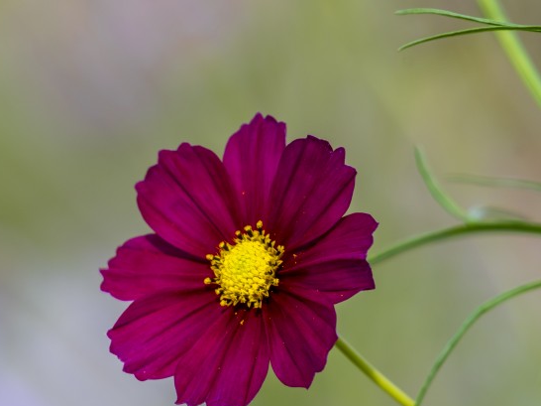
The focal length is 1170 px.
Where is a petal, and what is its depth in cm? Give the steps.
Pixel: (188, 200)
Edge pixels: (166, 151), (212, 251)
Size in pixels = √((212 − 166)² + (251 − 151)²) = 110 px
True size ≈ 2.4 cm
Distance = focal length × true size ÷ size in pixels = 1170 × 2.4 ÷ 110 = 25.5 cm
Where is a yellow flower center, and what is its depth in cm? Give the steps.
Pixel: (246, 267)
Edge pixels: (225, 306), (261, 220)
Size in pixels = √((261 − 225)² + (306 − 220)²) = 93 px
True size ≈ 2.0 cm
Distance = focal length × true size ÷ size in pixels = 1170 × 2.0 ÷ 93 = 25.2 cm
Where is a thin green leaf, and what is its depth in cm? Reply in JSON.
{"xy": [468, 327], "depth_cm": 25.4}
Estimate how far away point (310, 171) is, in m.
0.23
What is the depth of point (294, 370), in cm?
22.7
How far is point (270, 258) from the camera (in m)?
0.25
